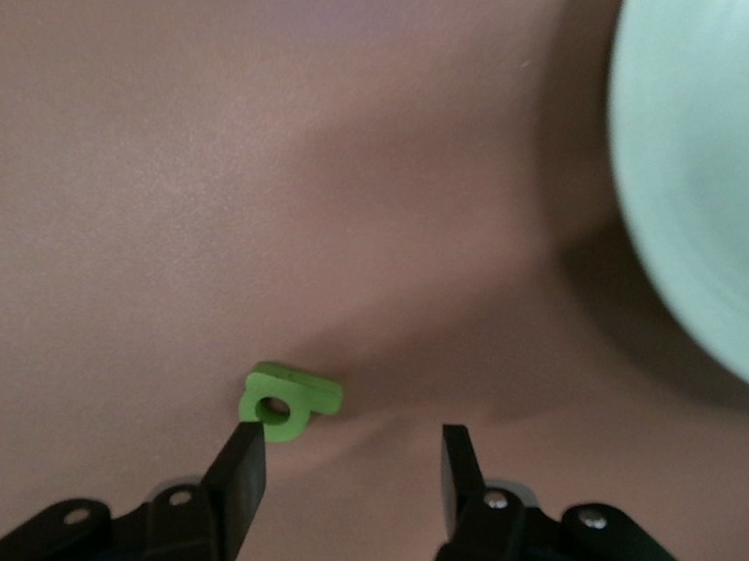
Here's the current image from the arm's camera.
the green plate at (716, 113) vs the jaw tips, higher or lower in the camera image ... higher
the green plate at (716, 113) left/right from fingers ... 10.9 cm to the right
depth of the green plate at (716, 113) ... 15.7 cm
